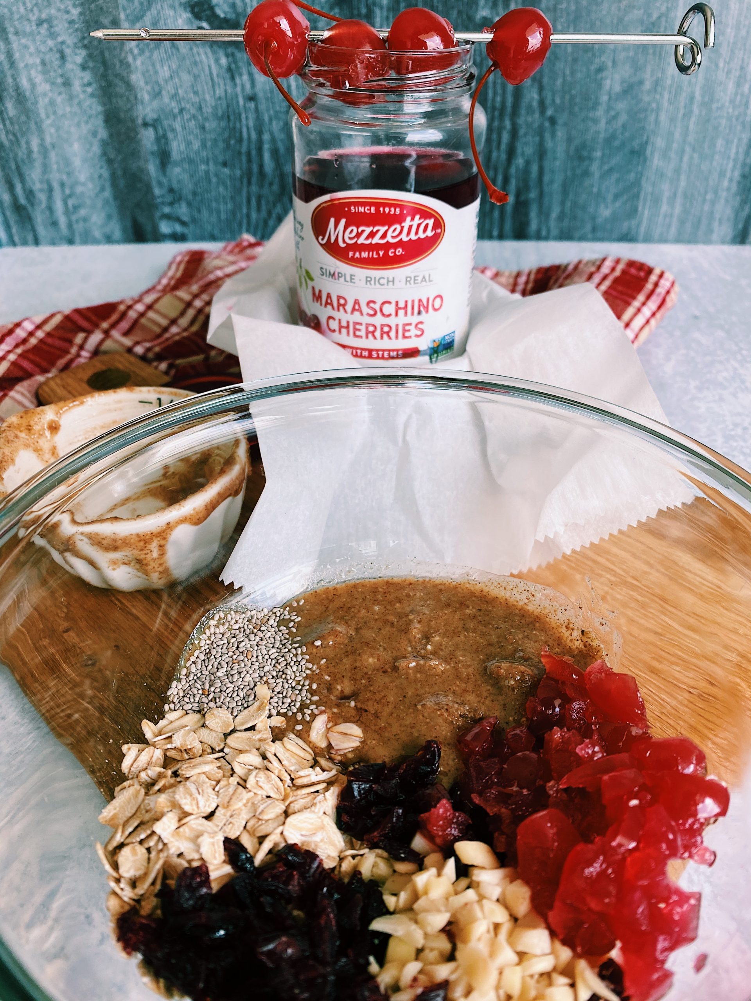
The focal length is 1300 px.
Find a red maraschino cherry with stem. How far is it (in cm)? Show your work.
Pixel: (514, 67)
Edges: (488, 195), (528, 7)
Apparent span = √((528 − 488)² + (195 − 7)²) = 192 px
True span ≈ 5.8 cm
Depth = focal length × true span ÷ apparent span = 1300 × 5.8 ÷ 192 = 39.3 cm
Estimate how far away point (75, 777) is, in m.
0.355
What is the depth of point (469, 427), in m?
0.426
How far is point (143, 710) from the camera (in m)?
0.379
